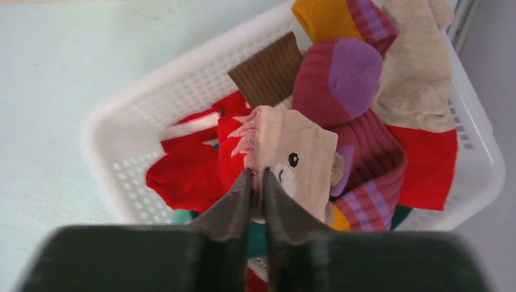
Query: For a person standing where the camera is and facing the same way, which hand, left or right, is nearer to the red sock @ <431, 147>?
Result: right
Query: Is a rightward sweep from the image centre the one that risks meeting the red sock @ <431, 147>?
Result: yes
